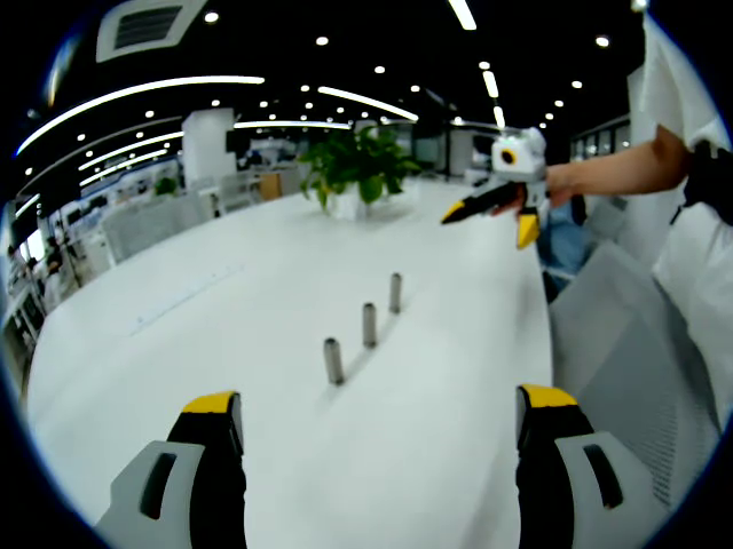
<question>Which one's further back, the point at (427, 332) or the point at (472, 275)?</question>
<answer>point at (472, 275)</answer>
<question>is the point at (250, 176) nearer to camera compared to the point at (332, 305)
Write 1 for yes and 0 for no.</question>
<answer>0</answer>
<question>Quick one: depth of the point at (478, 260), in inches? Round it. Just the number.</question>
<answer>20</answer>
<question>Please determine how far apart the point at (495, 348) and the point at (472, 275) are. In inches, please. Round it. Just the number.</question>
<answer>8</answer>
